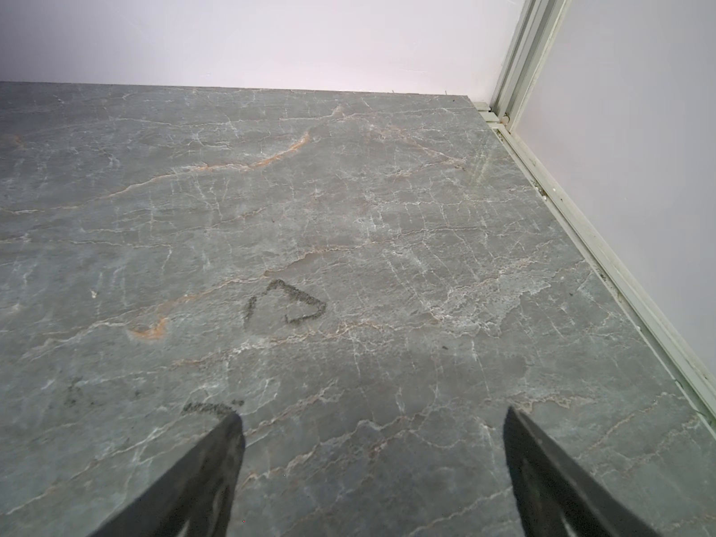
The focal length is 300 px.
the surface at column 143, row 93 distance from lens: 35.0 cm.
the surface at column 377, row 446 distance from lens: 14.9 cm.
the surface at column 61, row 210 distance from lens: 23.4 cm.
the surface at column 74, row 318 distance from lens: 18.3 cm.
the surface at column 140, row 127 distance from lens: 30.7 cm.
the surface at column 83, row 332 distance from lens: 17.8 cm.
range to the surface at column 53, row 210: 23.4 cm.
